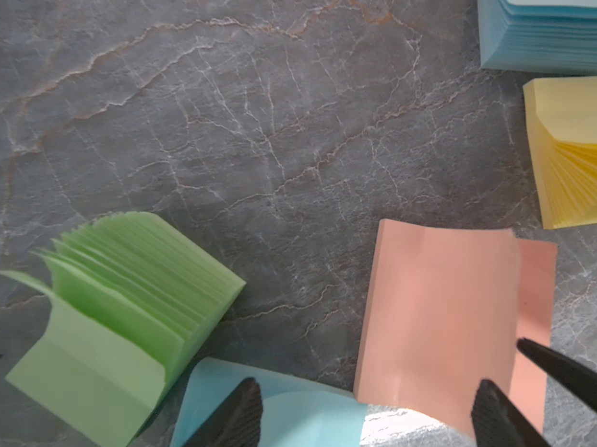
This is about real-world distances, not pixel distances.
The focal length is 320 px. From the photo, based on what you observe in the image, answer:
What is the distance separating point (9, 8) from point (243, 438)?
20.6cm

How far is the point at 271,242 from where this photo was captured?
6.22 inches

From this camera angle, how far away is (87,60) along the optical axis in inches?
6.77

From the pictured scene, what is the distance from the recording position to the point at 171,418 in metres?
0.154

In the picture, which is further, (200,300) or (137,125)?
(137,125)

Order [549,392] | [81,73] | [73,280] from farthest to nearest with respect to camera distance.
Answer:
[81,73], [549,392], [73,280]

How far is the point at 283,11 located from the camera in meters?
0.169

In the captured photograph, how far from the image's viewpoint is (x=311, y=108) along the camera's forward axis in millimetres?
163

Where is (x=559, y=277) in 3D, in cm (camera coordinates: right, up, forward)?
(13.6, -2.7, 14.5)

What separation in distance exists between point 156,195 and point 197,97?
48 mm

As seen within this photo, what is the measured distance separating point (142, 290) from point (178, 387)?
6.1 centimetres

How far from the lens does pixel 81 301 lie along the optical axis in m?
0.115

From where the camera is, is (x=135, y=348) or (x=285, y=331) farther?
(x=285, y=331)

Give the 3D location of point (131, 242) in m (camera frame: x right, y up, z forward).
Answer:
(-0.056, -0.006, 0.127)

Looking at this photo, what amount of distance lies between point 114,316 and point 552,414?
19.3 cm

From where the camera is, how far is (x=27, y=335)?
0.162m

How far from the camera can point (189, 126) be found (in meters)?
0.166

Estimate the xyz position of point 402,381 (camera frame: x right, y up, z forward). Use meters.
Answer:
(0.048, -0.067, 0.140)

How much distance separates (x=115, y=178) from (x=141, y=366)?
0.082 m

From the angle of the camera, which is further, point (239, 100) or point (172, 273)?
point (239, 100)

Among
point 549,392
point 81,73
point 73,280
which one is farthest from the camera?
point 81,73

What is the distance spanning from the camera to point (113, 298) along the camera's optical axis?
11.2 centimetres
